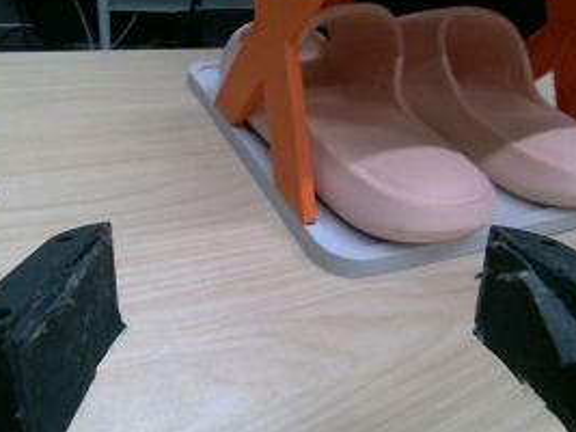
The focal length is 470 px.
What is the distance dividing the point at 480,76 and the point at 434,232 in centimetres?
19.1

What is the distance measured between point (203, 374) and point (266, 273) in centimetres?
6.3

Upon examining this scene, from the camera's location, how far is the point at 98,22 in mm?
1886

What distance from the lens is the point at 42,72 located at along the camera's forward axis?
0.365 meters

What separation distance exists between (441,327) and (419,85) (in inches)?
7.40

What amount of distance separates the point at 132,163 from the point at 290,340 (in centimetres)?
15.5

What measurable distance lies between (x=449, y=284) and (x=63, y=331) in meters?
0.202

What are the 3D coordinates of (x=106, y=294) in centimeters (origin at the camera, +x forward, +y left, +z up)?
(9.5, 3.8, -1.6)

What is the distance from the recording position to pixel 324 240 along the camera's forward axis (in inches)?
9.06

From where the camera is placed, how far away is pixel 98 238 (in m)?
0.092

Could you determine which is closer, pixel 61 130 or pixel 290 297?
pixel 290 297

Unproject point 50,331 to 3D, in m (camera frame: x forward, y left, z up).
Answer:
(0.071, 0.037, -0.018)

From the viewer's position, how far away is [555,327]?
0.253 ft

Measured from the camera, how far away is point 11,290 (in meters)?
0.071

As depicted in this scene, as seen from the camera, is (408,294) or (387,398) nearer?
(387,398)

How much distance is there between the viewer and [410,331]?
0.684 ft

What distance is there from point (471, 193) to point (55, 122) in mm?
262

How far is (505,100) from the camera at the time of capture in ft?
1.124

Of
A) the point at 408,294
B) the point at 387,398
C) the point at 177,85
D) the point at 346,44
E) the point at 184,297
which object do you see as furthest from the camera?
the point at 177,85

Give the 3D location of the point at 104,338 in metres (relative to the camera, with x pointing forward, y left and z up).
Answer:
(0.094, 0.038, -0.025)

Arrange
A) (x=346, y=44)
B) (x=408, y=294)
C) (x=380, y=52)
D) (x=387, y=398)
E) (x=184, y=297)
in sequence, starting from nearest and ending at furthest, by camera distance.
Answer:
1. (x=387, y=398)
2. (x=184, y=297)
3. (x=408, y=294)
4. (x=380, y=52)
5. (x=346, y=44)

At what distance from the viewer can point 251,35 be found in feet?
0.864

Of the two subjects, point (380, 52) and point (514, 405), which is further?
point (380, 52)
